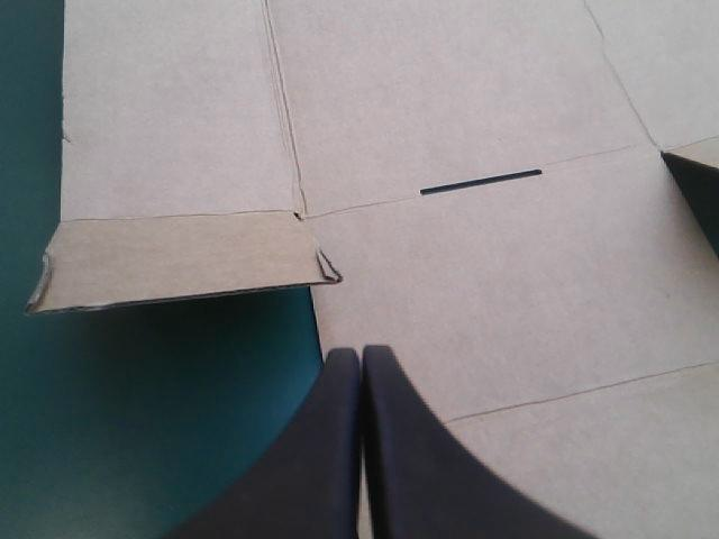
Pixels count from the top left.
[request] Find the depth of the flat brown cardboard box at pixel (471, 281). I need it in cm. No need to be exact. Answer in a sentence.
[reply] The camera sees the flat brown cardboard box at pixel (471, 281) at a depth of 24cm.
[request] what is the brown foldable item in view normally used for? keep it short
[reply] packing and shipping things
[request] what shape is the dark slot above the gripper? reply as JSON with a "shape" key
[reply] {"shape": "long thin rectangle"}
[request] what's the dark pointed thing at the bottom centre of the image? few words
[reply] the gripper's fingers
[request] need distance point (92, 348) to point (115, 338)
I need it in cm. No need to be exact. Answer in a sentence.
[reply] The actual distance between point (92, 348) and point (115, 338) is close to 1cm.
[request] What's the camera depth reading for point (662, 45) in cm? No need to be exact. Answer in a sentence.
[reply] In camera coordinates, point (662, 45) has a depth of 30cm.
[request] Could you check if point (302, 226) is closer to the camera than 10cm? True or false?
[reply] false
